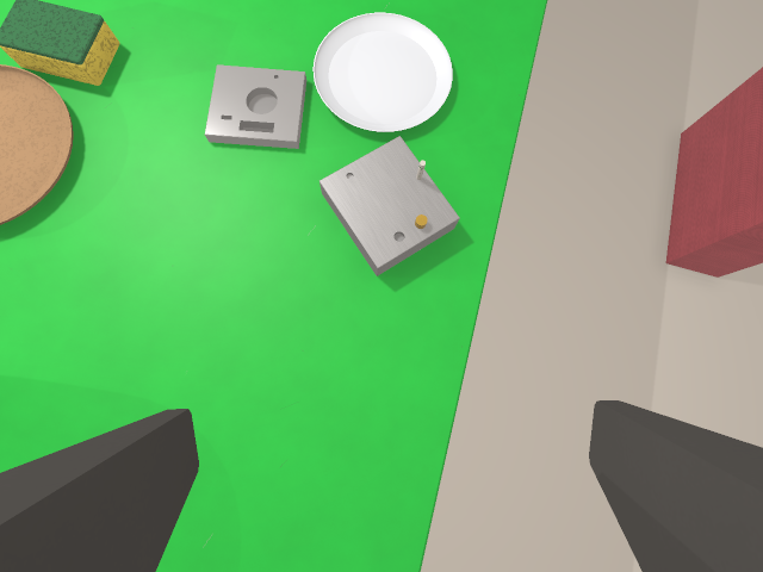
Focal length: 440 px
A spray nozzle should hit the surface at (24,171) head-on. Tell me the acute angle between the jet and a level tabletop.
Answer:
90°
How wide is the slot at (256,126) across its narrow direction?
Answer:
11 mm
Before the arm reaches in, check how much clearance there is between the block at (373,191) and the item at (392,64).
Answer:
15 mm
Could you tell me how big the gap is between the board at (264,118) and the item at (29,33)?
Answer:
113 mm
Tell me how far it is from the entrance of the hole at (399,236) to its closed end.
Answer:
5 mm
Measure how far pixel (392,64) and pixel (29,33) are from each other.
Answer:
357 mm
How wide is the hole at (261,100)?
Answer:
31 mm
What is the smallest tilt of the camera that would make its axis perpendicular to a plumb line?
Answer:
76°
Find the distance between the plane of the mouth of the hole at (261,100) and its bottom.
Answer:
10 mm
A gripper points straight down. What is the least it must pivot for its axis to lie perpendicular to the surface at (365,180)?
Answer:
0°
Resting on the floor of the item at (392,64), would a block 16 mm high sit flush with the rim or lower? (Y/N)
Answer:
N
